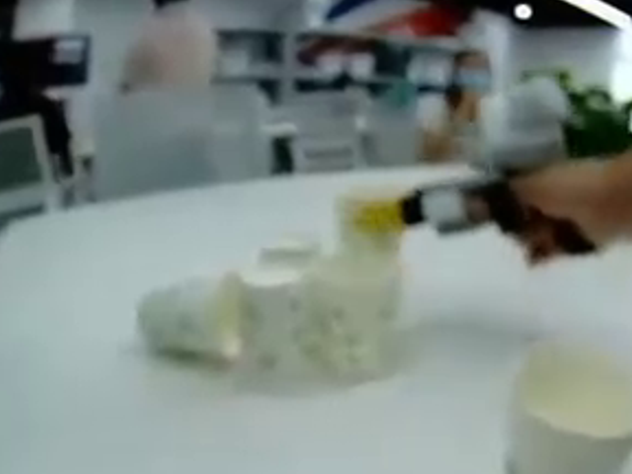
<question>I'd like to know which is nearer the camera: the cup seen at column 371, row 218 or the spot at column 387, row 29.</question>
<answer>Looks like the cup seen at column 371, row 218.</answer>
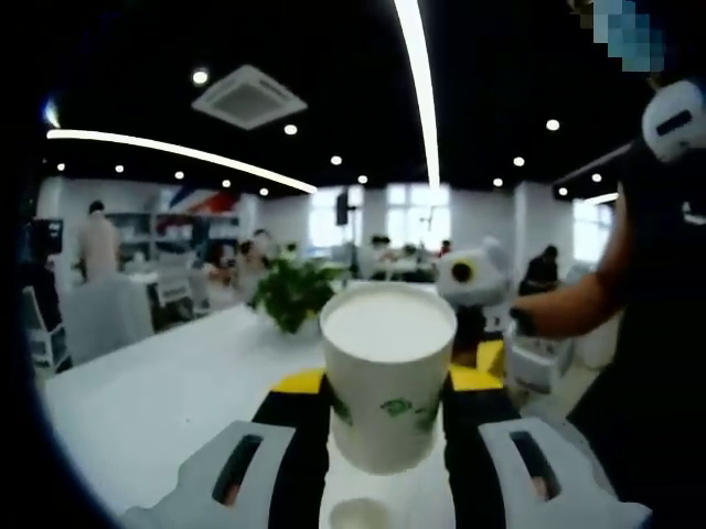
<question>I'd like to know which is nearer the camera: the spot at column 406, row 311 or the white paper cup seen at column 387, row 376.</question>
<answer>Looks like the white paper cup seen at column 387, row 376.</answer>
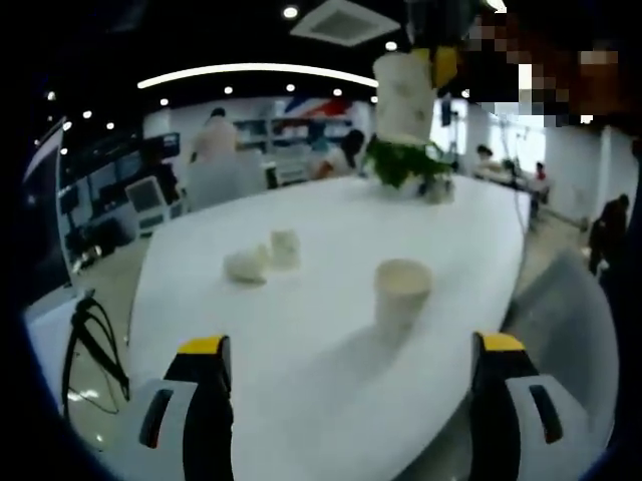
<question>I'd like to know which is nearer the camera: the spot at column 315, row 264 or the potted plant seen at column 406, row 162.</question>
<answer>Looks like the spot at column 315, row 264.</answer>
